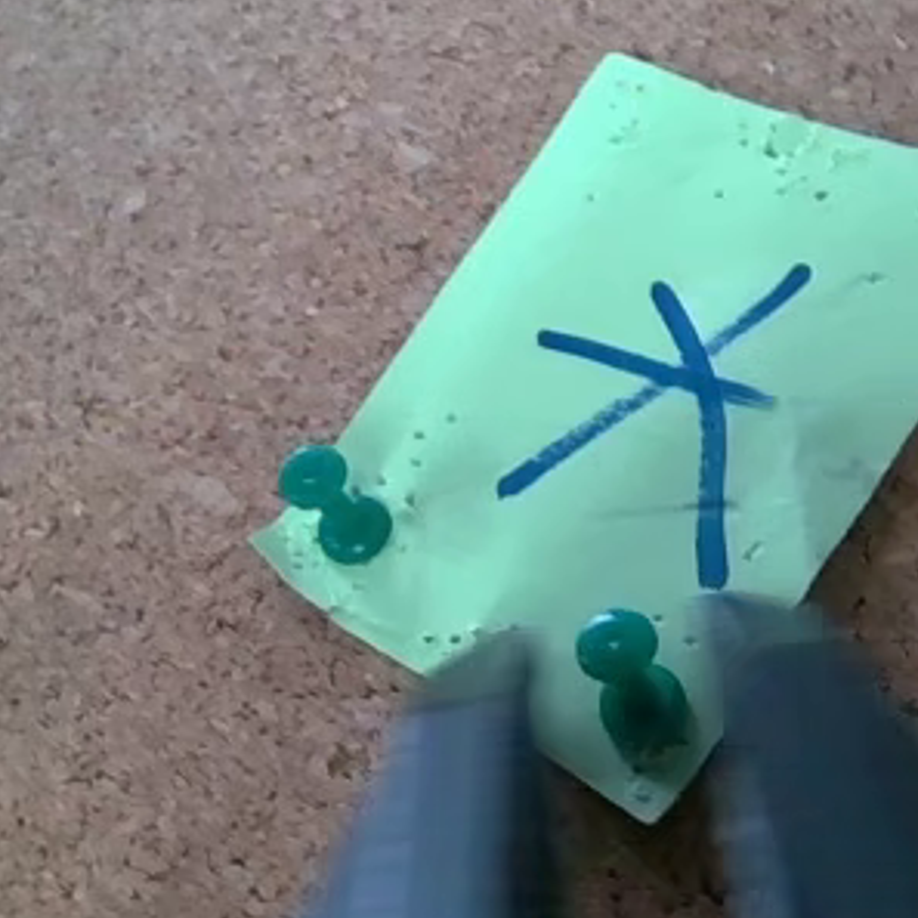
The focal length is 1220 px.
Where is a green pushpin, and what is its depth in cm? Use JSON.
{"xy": [357, 523], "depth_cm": 12.7}
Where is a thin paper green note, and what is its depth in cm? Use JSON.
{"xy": [653, 400], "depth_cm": 13.1}
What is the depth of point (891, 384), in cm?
12.6
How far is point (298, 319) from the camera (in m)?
0.146
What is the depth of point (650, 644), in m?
0.103
